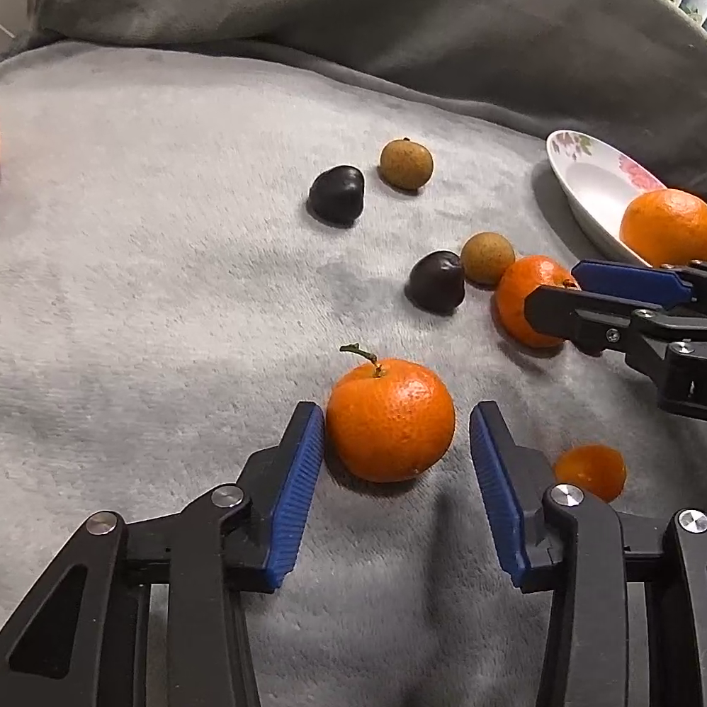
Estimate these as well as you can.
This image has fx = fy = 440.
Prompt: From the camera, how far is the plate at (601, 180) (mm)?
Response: 329 mm

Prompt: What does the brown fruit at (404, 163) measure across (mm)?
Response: 29 mm

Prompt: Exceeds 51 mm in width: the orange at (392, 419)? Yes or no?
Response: no

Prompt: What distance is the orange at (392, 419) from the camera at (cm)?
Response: 10.6 cm

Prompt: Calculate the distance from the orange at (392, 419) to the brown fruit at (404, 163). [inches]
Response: 6.0 in

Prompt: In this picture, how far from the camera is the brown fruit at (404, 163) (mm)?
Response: 221 mm

